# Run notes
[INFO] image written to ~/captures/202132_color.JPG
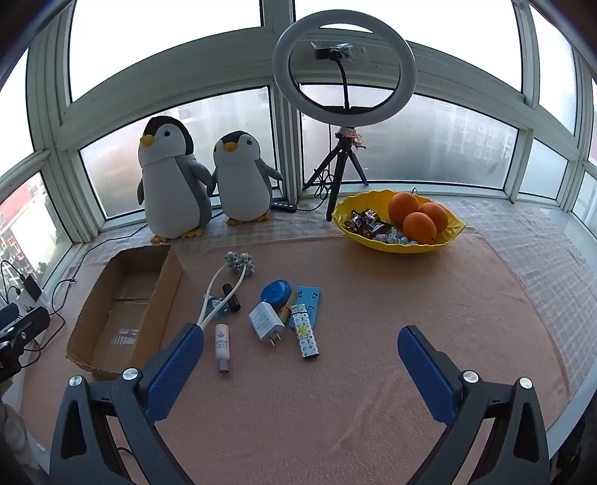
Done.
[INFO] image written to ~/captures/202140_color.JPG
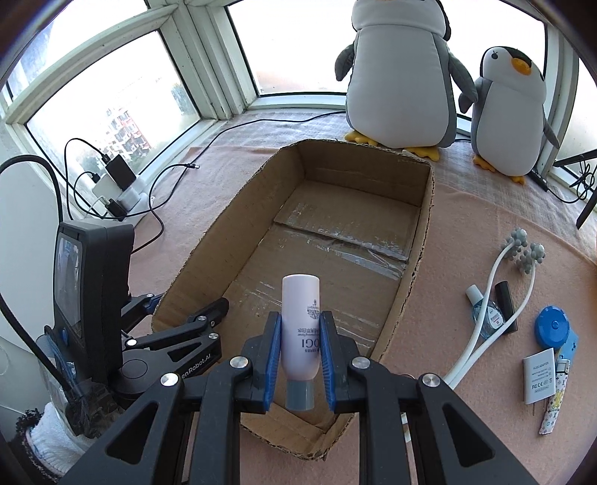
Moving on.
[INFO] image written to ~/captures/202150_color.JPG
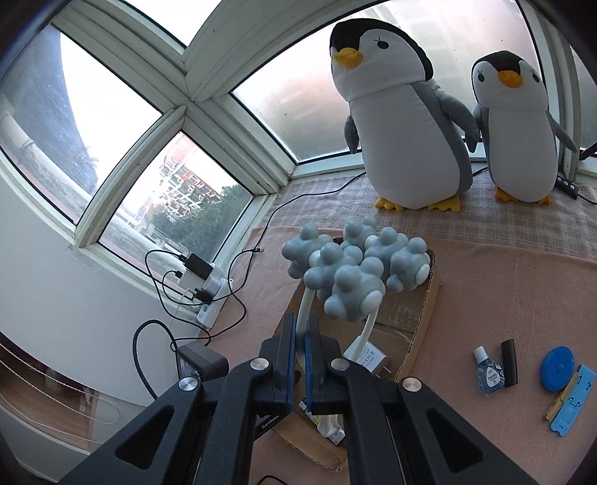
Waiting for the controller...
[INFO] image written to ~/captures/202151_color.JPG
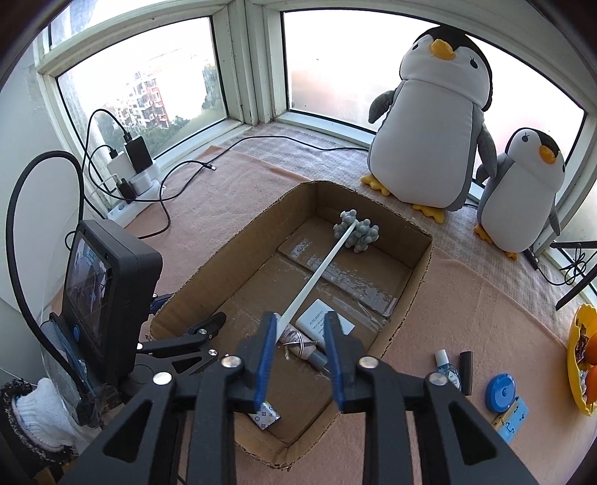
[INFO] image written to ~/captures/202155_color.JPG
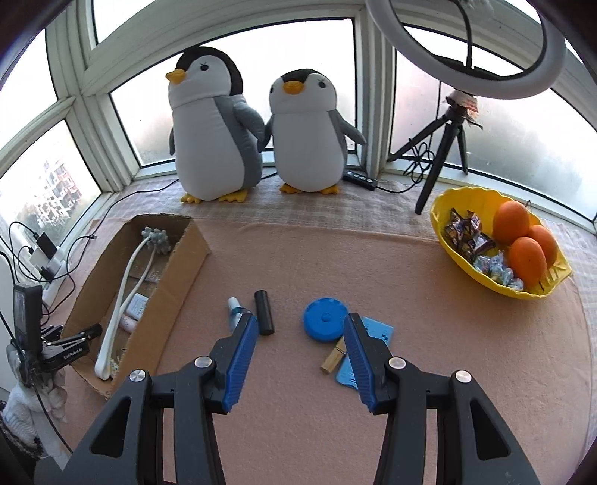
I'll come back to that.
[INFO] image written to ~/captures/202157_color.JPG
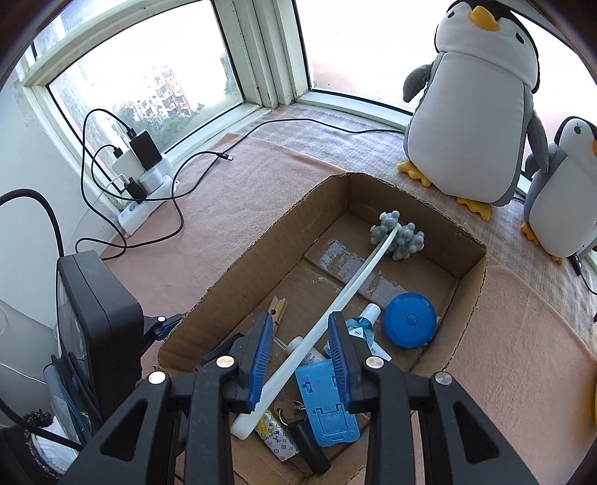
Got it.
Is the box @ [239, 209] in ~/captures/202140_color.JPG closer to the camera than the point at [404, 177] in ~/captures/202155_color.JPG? Yep
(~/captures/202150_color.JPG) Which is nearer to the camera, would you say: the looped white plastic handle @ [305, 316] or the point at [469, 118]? The looped white plastic handle @ [305, 316]
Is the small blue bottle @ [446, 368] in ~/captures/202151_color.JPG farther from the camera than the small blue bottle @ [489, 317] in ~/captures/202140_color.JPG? Yep
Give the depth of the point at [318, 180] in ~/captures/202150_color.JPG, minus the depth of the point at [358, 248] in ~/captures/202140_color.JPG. 33.2 centimetres
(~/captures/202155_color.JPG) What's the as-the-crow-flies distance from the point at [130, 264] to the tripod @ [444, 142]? 49.2 centimetres
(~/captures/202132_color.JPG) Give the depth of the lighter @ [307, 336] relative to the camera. 30.1 centimetres
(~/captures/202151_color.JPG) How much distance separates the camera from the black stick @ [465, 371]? 17.9 centimetres
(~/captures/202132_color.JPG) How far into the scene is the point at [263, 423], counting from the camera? 22.4 centimetres
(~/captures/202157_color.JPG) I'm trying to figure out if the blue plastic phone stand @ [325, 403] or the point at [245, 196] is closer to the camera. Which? The blue plastic phone stand @ [325, 403]
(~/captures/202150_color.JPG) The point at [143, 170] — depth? 42.7 centimetres
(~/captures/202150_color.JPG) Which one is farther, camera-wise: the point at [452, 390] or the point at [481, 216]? The point at [481, 216]
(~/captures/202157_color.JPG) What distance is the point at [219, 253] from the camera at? 27.1 centimetres
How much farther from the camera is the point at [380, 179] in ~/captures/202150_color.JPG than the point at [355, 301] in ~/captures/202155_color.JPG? 6.7 centimetres
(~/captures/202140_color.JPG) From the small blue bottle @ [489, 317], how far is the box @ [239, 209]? 25.9 centimetres
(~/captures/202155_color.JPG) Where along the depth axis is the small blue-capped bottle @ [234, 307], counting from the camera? 25.8 centimetres
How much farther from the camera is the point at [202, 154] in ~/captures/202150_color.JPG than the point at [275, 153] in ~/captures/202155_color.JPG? 18.4 centimetres
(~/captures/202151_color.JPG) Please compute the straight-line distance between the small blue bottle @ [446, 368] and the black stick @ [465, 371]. 2.9 centimetres
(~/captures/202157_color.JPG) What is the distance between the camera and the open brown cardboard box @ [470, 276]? 16.8 centimetres
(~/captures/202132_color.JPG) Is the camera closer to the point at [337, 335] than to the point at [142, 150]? Yep
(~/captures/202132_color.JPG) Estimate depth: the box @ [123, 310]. 34.4 centimetres
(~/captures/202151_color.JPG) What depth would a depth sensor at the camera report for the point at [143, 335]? 22.4 centimetres
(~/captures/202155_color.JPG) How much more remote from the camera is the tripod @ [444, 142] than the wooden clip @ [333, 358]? 5.5 centimetres
